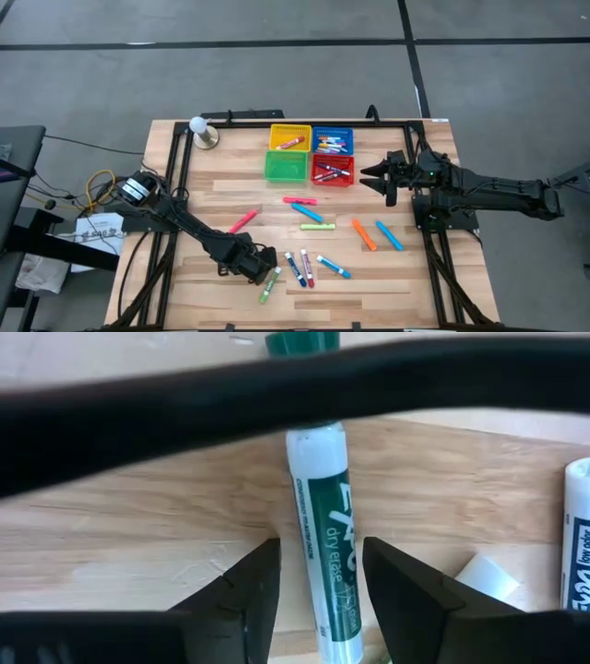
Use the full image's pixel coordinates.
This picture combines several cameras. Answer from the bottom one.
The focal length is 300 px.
The green marker at (325,563) lies roughly 18 mm from the fingertips.
